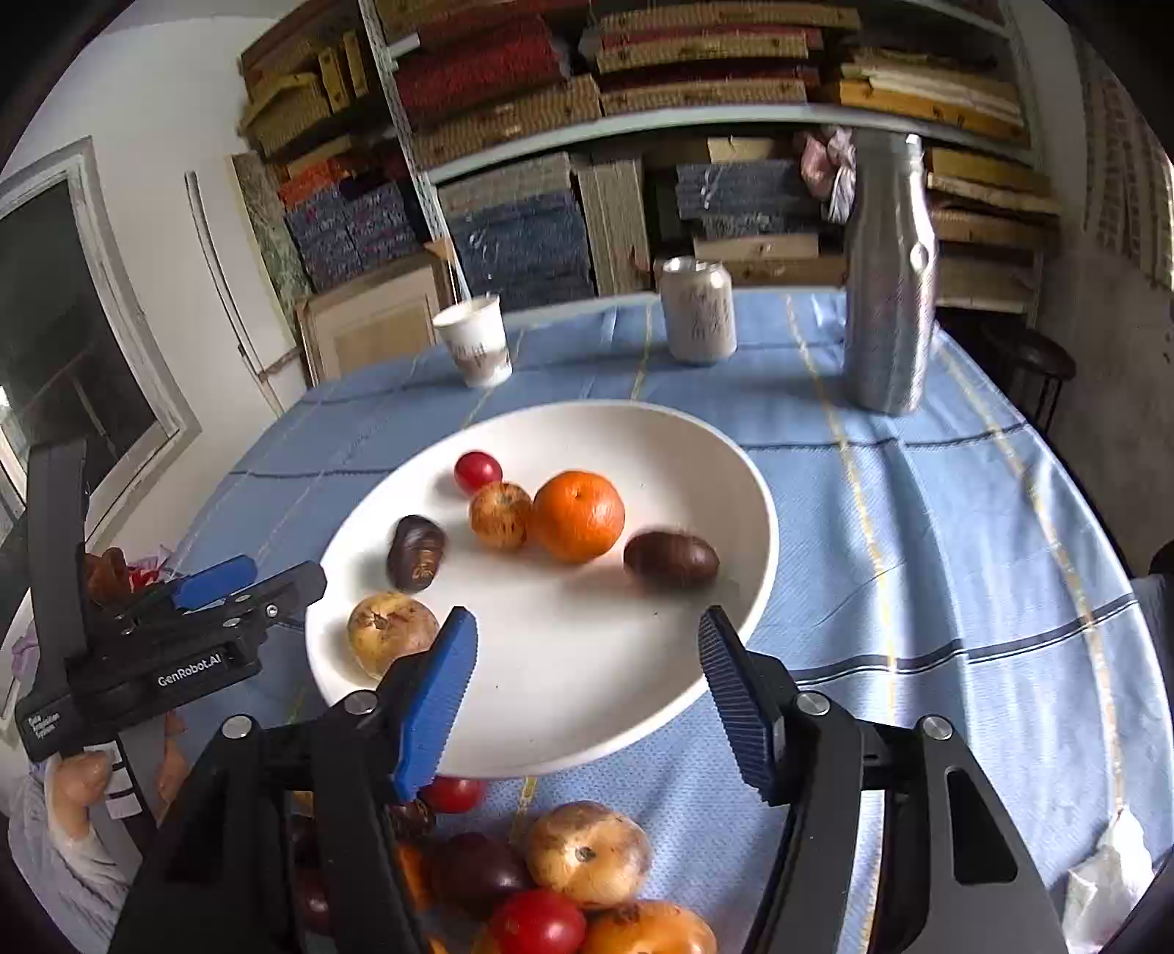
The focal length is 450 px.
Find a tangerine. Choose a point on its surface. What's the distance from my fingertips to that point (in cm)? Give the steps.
Where the fingertips would meet: at (593, 625), depth ≈ 12.9 cm
Tangerine: at (577, 518), depth ≈ 21.6 cm
Forward = object depth - fingertip depth = 21.6 - 12.9 = 8.7 cm
Right of the fingertips ≈ -0.7 cm
Down from the fingertips ≈ -2.8 cm
Straight-line distance = √(forward² + right² + down²) = √(8.7² + (-0.7)² + (-2.8)²) = 9.2 cm
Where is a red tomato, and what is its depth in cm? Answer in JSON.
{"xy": [475, 468], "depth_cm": 28.9}
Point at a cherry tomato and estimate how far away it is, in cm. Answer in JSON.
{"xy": [450, 796], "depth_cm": 14.6}
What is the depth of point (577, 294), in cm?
123.3
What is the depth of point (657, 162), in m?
1.02
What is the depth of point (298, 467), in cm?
43.7
